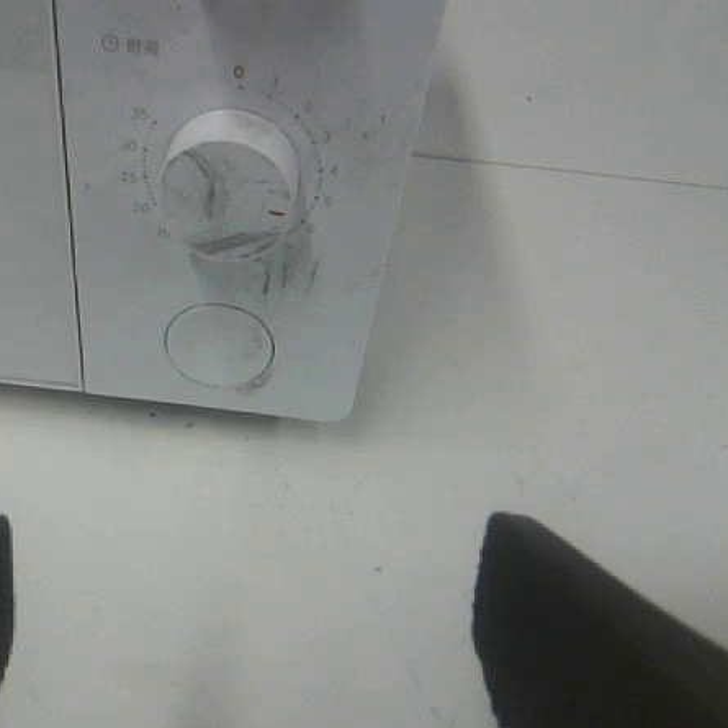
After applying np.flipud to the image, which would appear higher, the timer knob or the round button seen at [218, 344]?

the round button

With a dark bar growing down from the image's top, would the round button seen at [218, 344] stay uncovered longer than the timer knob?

yes

